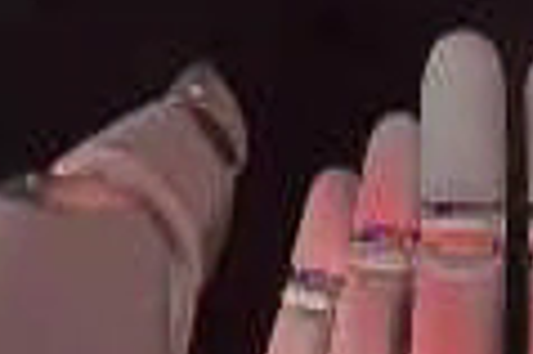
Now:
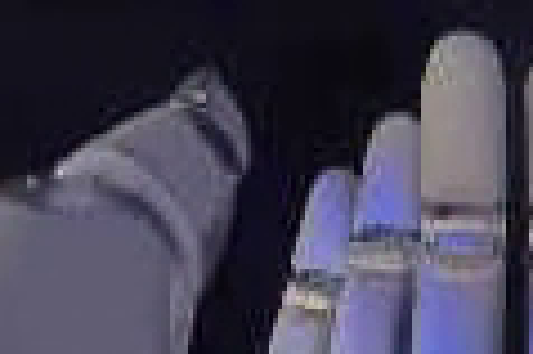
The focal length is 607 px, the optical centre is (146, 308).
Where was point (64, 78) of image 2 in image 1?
[70, 59]
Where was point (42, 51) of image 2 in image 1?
[48, 32]
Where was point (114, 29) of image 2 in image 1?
[119, 11]
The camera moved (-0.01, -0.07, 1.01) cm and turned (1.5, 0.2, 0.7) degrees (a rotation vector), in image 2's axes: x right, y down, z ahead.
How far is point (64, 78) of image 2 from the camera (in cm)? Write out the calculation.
Same point in image 1: (70, 59)
Lens distortion: too large to triangulate
Depth: about 60.6 cm
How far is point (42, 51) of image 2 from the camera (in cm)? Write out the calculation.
Same point in image 1: (48, 32)
Lens distortion: too large to triangulate
Depth: about 62.7 cm
